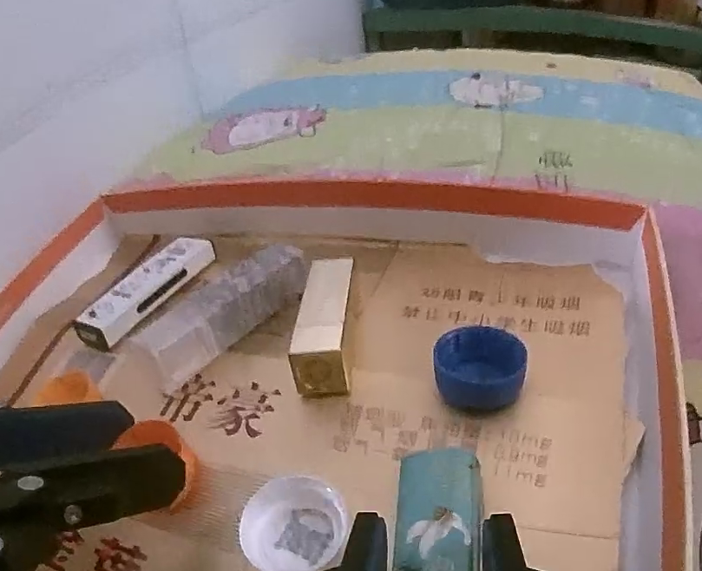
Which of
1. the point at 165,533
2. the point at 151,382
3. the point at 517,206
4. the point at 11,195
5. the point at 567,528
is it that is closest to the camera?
the point at 567,528

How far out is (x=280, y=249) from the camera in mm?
229

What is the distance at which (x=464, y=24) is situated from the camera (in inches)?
33.96

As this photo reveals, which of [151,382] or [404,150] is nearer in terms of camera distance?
[151,382]

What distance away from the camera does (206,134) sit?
18.55 inches

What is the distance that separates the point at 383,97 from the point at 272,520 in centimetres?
40.2

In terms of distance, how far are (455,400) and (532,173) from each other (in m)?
0.190

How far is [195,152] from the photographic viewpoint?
17.06 inches

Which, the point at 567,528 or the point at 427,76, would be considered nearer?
the point at 567,528

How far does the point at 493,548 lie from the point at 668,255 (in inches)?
7.58

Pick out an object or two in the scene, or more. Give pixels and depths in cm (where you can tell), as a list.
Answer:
- clear round lid (290, 528)
- blue cap (480, 368): 16.9 cm

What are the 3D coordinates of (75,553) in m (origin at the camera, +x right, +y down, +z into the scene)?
(-0.098, 0.083, 0.147)

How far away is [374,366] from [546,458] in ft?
0.225

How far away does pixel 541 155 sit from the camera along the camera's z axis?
32.3cm

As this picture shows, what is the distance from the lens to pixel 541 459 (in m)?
0.145

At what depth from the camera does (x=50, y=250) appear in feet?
0.886

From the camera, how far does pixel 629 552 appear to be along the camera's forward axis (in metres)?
0.116

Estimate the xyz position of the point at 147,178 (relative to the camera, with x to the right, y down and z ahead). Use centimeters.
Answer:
(-16.5, -9.1, 40.6)
